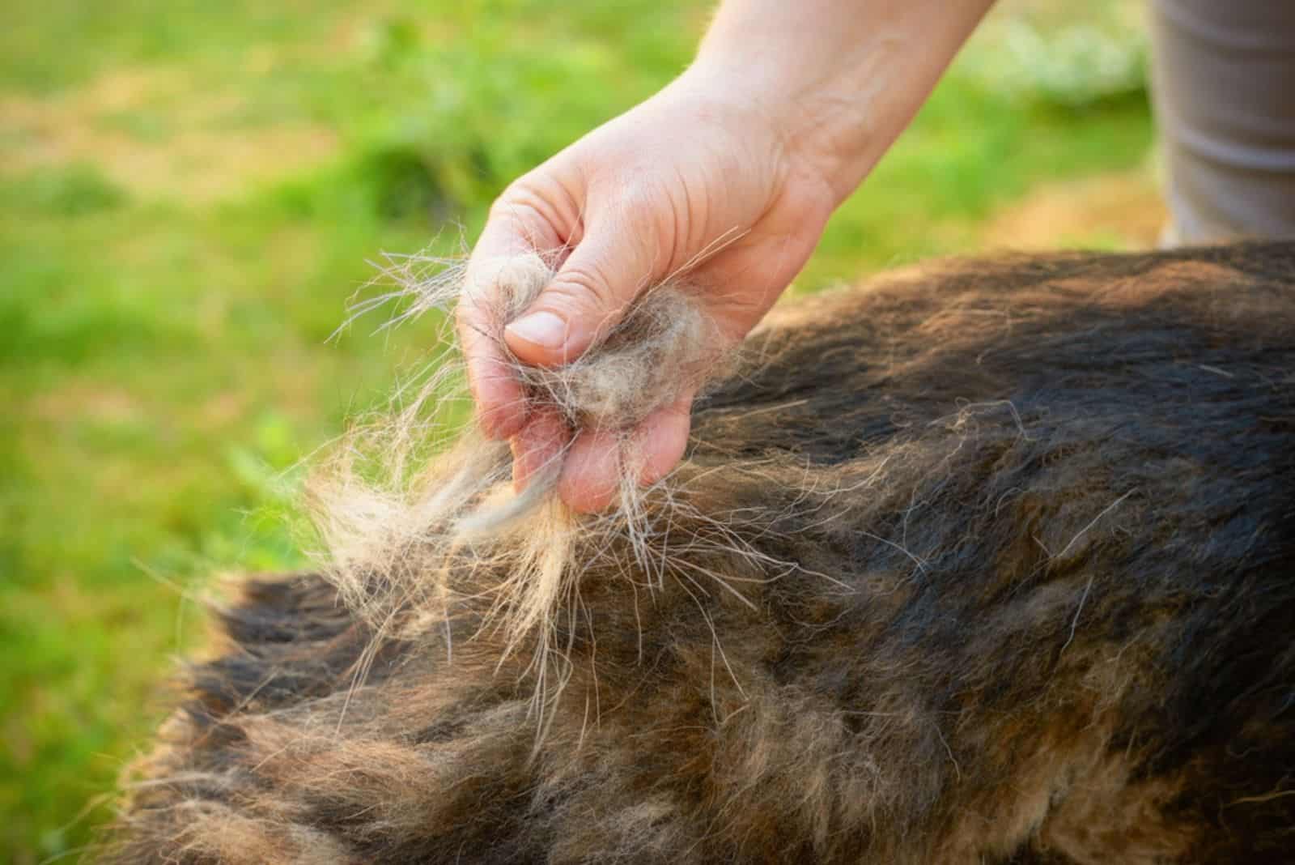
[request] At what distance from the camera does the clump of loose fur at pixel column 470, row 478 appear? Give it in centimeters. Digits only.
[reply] 52
